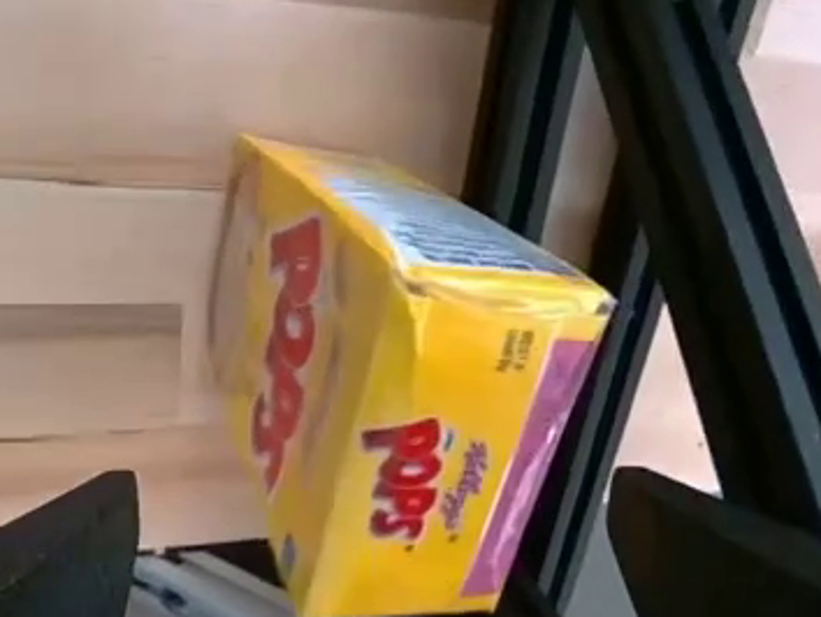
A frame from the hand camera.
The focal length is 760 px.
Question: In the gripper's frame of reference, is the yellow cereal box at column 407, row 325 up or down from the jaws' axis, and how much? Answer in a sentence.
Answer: For the arm to point straight at the yellow cereal box at column 407, row 325, its up/down shift in the gripper frame is 2.2 centimetres up.

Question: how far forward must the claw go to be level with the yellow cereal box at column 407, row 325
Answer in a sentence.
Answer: Moving straight along its axis, the tool tip reaches the level of the yellow cereal box at column 407, row 325 after 1.3 centimetres.

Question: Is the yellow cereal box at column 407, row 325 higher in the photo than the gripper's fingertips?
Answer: Yes.

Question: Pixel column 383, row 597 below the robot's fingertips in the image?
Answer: Yes.

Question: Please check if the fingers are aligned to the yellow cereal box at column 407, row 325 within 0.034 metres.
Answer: yes

